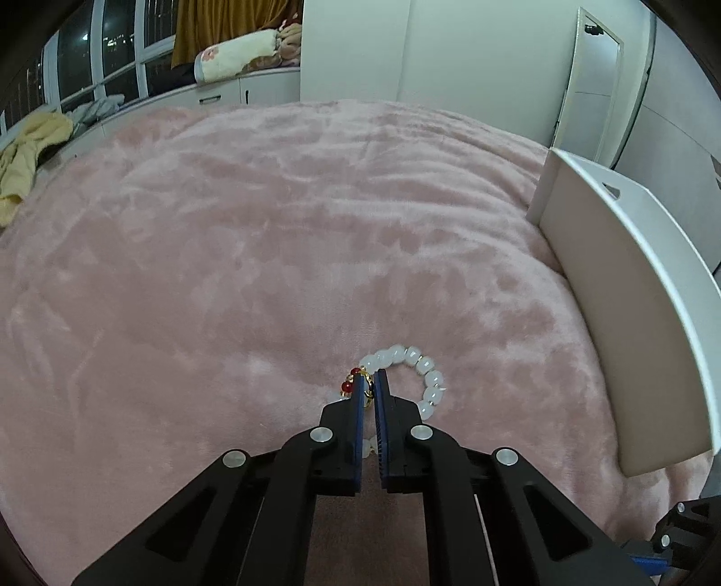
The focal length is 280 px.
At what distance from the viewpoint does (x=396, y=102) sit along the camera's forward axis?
18.62 inches

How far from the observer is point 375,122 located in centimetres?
37.0

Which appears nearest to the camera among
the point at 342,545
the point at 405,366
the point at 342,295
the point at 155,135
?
the point at 342,545

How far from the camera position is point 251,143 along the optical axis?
0.313 m

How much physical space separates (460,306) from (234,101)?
154.0 centimetres

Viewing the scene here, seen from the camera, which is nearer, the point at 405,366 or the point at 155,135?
the point at 405,366

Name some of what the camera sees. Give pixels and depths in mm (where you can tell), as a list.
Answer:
- pink blanket (270, 247): 195 mm
- white box (631, 306)
- bead bracelet (417, 377)

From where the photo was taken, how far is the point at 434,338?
165 millimetres

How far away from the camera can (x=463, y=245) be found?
0.705 feet

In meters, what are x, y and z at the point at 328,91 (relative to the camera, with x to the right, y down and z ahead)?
(-0.134, -0.846, 0.816)

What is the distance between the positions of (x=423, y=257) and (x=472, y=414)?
0.118 meters

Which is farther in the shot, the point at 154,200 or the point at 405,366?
the point at 154,200

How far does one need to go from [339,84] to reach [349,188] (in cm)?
92.0

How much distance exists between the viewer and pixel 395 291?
18.2cm

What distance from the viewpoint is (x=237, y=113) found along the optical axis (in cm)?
41.5

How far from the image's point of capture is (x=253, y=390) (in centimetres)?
13.5

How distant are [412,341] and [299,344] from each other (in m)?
0.066

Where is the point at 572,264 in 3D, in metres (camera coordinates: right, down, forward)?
(0.199, -0.044, 0.204)
